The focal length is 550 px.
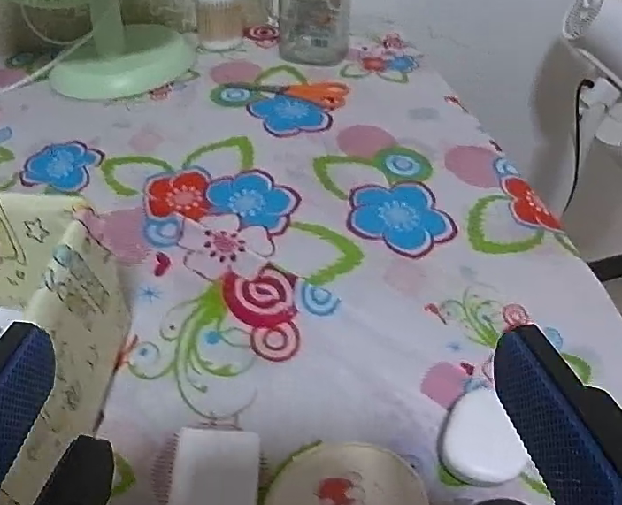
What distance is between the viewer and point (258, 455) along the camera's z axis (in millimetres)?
240

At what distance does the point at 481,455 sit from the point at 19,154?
1.459 feet

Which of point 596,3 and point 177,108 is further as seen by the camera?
point 596,3

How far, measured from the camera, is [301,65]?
0.576 metres

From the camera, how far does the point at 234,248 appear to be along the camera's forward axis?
1.208 feet

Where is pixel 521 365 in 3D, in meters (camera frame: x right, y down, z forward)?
(0.042, 0.023, 0.102)

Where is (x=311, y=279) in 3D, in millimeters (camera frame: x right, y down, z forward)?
(0, 17, 351)

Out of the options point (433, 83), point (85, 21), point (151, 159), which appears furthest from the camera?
point (85, 21)

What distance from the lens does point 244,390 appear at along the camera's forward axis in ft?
0.954

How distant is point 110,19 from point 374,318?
1.414 ft

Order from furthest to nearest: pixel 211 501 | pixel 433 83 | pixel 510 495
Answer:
pixel 433 83 → pixel 510 495 → pixel 211 501

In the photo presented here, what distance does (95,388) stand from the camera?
26.0cm

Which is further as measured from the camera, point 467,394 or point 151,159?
point 151,159

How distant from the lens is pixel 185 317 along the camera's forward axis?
1.056ft

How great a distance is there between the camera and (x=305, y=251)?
1.209 feet

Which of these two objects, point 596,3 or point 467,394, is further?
point 596,3

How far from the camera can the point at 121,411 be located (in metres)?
0.276

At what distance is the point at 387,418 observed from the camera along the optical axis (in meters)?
0.280

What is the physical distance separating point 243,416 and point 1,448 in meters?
0.203

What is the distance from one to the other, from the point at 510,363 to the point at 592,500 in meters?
0.040

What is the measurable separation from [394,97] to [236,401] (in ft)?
1.188

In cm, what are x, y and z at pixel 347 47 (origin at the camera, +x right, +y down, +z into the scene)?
(4.3, -22.9, 58.1)

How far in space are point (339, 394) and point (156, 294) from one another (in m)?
0.131
